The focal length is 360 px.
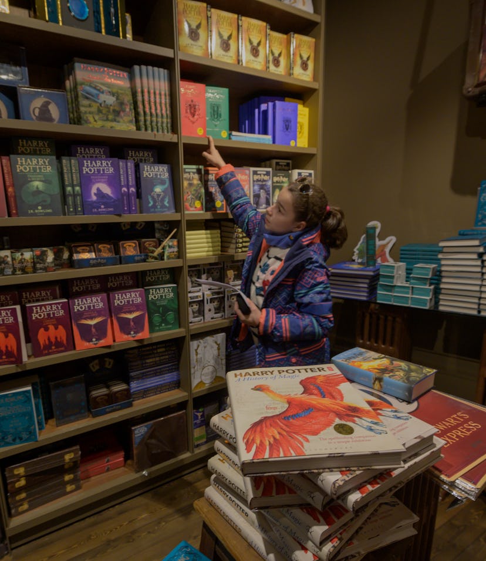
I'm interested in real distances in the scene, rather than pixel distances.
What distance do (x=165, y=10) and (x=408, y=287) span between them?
2.11 meters

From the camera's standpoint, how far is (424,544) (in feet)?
4.01

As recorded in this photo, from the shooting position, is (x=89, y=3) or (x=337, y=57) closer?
(x=89, y=3)

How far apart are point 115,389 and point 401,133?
2614 mm

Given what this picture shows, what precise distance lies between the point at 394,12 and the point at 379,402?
290cm

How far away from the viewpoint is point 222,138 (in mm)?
2117

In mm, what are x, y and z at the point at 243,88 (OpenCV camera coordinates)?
(2, -1242, 2346)

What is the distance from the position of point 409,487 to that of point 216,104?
2.01 metres

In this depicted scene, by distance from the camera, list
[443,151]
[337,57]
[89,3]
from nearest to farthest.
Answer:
[89,3], [443,151], [337,57]

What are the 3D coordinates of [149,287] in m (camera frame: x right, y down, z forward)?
(-0.51, 0.04, 2.00)

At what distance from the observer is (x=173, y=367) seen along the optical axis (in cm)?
221

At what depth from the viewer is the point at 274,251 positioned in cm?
172

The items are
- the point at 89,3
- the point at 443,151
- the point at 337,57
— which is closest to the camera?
the point at 89,3

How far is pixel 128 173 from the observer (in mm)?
1852

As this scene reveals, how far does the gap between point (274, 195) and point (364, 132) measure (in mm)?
1127

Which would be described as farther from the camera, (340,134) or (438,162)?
(340,134)

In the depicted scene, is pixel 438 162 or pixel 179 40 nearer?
pixel 179 40

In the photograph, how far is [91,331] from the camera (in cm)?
183

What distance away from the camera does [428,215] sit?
262 centimetres

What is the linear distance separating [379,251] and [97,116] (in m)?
2.17

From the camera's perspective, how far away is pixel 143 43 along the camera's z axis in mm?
1726

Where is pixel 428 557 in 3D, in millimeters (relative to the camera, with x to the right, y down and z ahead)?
(636, 952, 1246)

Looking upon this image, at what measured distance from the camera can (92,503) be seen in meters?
1.95
